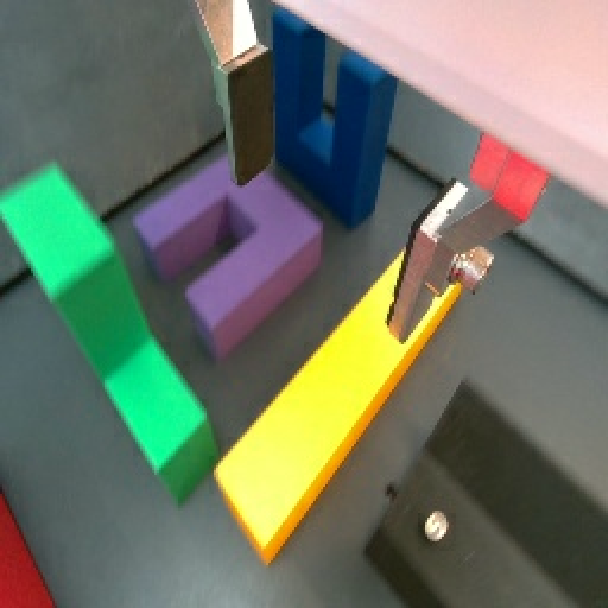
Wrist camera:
pixel (321, 188) camera depth: 31.9 centimeters
pixel (188, 122) ↔ pixel (72, 490) distance: 24.7 centimeters
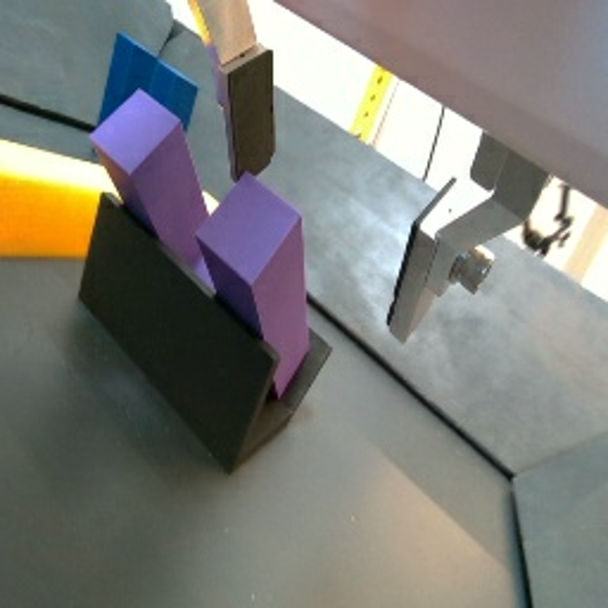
pixel (488, 364) camera depth: 36.7 centimeters
pixel (488, 364) ↔ pixel (414, 317) distance: 29.6 centimeters
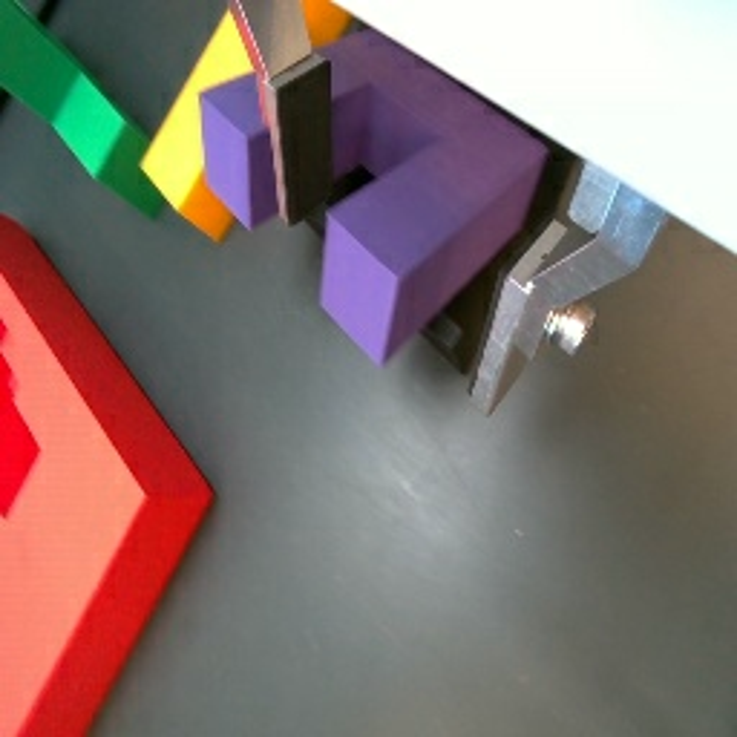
pixel (223, 300) camera depth: 26.6 centimeters
pixel (35, 548) ↔ pixel (125, 225) distance: 16.1 centimeters
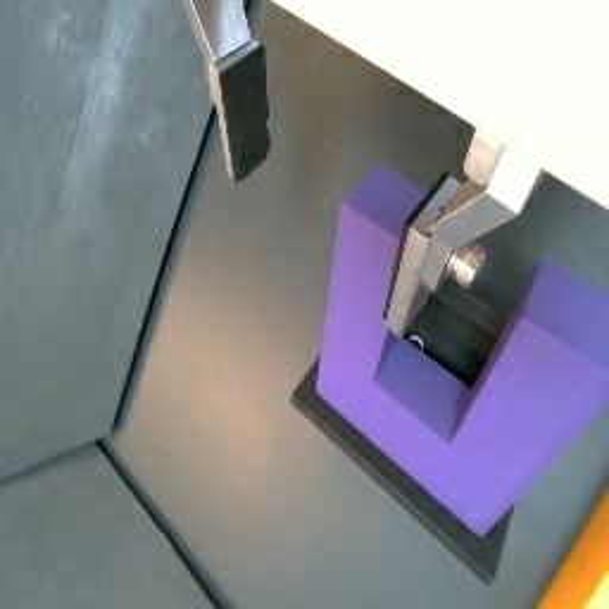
pixel (334, 467) camera depth: 24.5 centimeters
pixel (603, 438) ↔ pixel (305, 265) distance: 17.8 centimeters
